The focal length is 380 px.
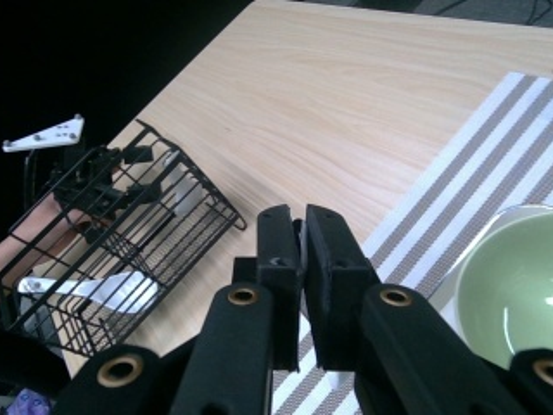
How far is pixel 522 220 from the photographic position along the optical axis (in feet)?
0.77

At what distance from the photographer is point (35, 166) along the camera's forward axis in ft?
1.49

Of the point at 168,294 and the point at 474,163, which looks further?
the point at 168,294

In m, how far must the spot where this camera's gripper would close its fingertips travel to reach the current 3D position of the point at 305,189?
0.30

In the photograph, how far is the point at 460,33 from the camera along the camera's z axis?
43.5 centimetres

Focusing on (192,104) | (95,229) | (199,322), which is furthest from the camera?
(192,104)

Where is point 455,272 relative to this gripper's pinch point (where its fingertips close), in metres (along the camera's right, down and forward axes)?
(0.135, 0.044, 0.184)

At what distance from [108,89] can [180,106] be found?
63.2 cm

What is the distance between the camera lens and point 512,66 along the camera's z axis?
1.252 feet

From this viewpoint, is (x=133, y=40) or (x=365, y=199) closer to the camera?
(x=365, y=199)

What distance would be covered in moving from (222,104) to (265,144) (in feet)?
0.44

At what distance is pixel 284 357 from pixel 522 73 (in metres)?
0.41

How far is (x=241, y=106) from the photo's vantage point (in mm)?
539

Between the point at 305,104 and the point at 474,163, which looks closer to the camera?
the point at 474,163

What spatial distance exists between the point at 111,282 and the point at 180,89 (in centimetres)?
39.3

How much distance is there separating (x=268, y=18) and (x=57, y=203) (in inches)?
17.88

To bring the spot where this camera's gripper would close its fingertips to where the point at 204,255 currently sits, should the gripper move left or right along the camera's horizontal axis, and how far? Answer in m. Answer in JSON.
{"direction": "left", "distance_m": 0.084}

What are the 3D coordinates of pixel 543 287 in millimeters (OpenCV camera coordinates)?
(173, 52, 251)

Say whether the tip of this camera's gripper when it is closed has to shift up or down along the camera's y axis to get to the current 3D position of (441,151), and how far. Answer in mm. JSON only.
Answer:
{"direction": "up", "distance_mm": 60}

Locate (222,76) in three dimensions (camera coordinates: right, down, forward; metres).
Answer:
(-0.089, -0.212, 0.605)

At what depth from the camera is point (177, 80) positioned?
66.5 cm

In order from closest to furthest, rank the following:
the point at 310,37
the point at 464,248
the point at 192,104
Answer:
the point at 464,248 → the point at 310,37 → the point at 192,104

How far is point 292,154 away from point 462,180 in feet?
0.60

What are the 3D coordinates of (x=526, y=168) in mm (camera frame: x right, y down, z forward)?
(208, -33, 322)

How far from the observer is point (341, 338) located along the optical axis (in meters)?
0.08

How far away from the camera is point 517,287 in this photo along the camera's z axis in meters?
0.25

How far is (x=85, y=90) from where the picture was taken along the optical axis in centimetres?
107.1
